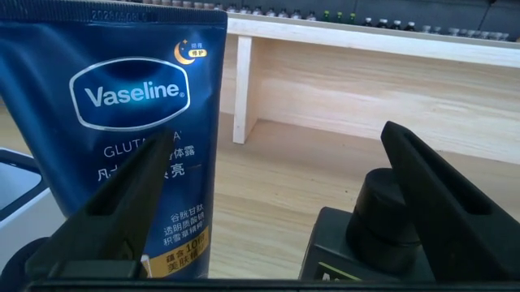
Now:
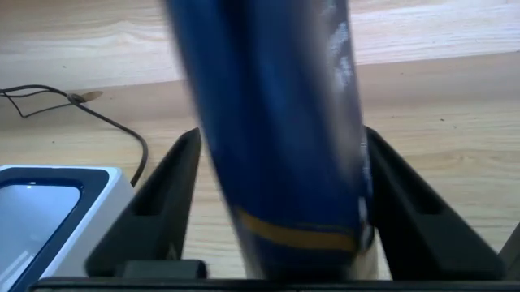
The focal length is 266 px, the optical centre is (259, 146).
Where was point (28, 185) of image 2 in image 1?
[10, 165]
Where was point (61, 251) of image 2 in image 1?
[12, 214]
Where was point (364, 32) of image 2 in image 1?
[322, 104]
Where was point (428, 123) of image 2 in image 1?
[335, 192]
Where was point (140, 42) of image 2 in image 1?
hidden
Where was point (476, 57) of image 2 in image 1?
hidden
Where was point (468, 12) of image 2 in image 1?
[404, 111]
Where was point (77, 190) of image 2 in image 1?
[40, 177]
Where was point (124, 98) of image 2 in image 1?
hidden
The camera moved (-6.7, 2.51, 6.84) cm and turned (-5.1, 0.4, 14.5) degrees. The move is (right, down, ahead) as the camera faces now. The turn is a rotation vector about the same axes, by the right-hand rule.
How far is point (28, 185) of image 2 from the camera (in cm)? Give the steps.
Match in image 1: (10, 165)
Lens distortion: small
With the camera's turn undone = (10, 165) rotated by (5.1, -0.4, -14.5) degrees = (19, 203)
Parallax in y = 203 - 185 = 18 px
Pixels from centre = 203 - 146 = 57 px
Depth = (focal length * move down - pixels from centre * move ahead) / parallax = (266 * 2.51 - 57 * 6.84) / 18 = (667.66 - 389.88) / 18 = 277.78 / 18 = 15.4 cm
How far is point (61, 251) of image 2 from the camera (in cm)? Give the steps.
Match in image 1: (12, 214)
Lens distortion: small
With the camera's turn undone = (12, 214) rotated by (5.1, -0.4, -14.5) degrees = (37, 248)
Parallax in x = 37 - 61 = -24 px
Pixels from centre = 37 - 259 = -222 px
Depth = (focal length * move right - pixels from centre * move ahead) / parallax = (266 * (-6.7) - (-222) * 6.84) / (-24) = (-1782.2 - (-1518.48)) / (-24) = -263.72 / (-24) = 11.0 cm
